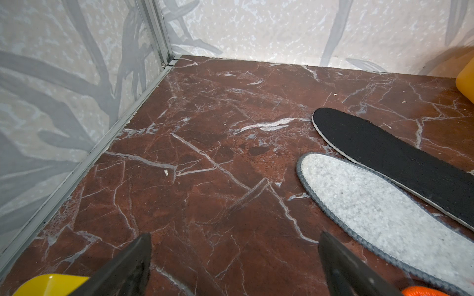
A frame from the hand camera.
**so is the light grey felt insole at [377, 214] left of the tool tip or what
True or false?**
False

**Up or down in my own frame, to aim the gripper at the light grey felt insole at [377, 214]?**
Down

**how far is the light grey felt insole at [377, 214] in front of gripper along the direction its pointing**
6 centimetres

